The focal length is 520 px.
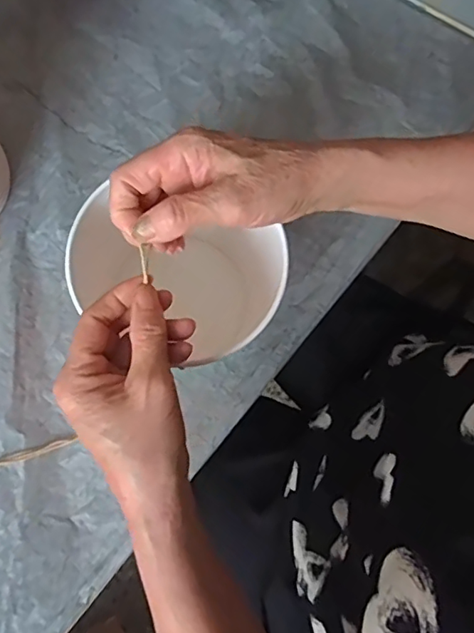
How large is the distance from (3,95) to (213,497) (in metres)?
0.49

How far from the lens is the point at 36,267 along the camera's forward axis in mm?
498

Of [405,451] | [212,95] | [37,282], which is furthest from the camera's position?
[212,95]

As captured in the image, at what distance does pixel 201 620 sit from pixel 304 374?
0.35m

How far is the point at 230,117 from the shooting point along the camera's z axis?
0.56 metres

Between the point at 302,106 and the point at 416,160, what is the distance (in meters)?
0.29

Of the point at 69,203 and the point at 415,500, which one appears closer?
the point at 415,500

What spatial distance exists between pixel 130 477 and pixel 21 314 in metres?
0.26

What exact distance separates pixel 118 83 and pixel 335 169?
36.2 centimetres

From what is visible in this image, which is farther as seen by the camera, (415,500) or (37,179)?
(37,179)

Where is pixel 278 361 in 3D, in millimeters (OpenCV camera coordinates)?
(36, 39, 502)

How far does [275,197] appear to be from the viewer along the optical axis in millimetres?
299

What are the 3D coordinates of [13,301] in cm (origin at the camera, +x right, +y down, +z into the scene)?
(-21.8, -1.6, 48.2)

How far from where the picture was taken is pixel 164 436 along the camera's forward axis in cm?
29.7

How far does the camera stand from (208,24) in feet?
1.91

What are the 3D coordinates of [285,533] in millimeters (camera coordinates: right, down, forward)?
(42, 201, 522)

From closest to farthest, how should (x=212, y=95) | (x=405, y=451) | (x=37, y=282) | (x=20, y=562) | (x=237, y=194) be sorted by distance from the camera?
(x=237, y=194) → (x=405, y=451) → (x=20, y=562) → (x=37, y=282) → (x=212, y=95)

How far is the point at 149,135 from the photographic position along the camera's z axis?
0.55 m

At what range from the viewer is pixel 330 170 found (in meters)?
0.31

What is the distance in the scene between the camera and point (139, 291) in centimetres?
32.8

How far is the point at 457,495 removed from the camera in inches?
11.62

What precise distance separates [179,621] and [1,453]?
0.758 ft

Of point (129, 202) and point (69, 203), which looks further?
point (69, 203)
